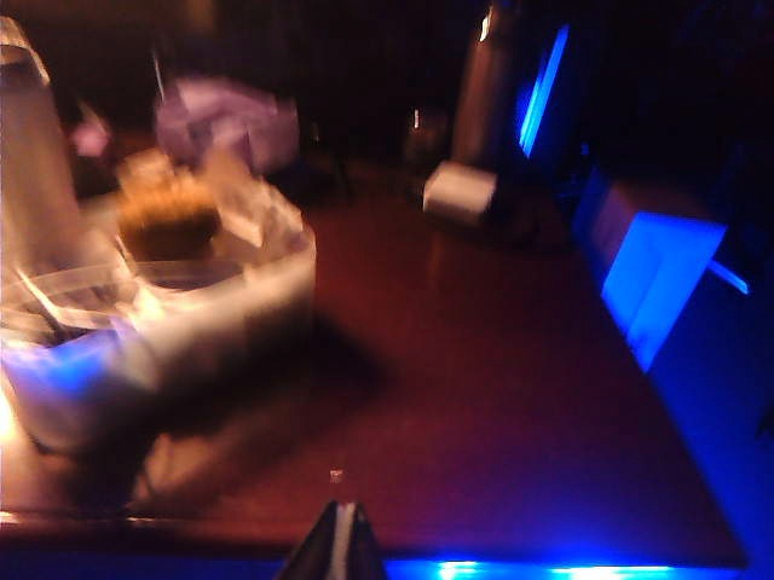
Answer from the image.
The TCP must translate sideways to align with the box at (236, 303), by 4.2 in to the left.
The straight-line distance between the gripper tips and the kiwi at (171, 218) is 13.4 in.
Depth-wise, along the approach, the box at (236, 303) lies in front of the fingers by 10.5 in.
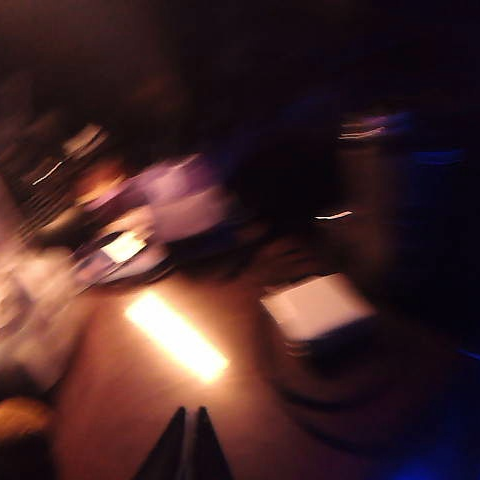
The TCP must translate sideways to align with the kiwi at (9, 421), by 7.6 in to the left.
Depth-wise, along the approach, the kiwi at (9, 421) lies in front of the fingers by 7.6 in.
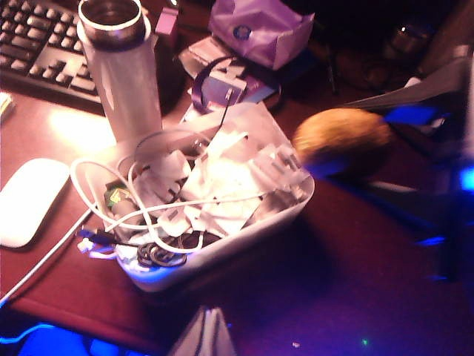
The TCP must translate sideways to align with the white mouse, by 9.5 in to the left.
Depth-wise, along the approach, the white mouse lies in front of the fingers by 10.5 in.
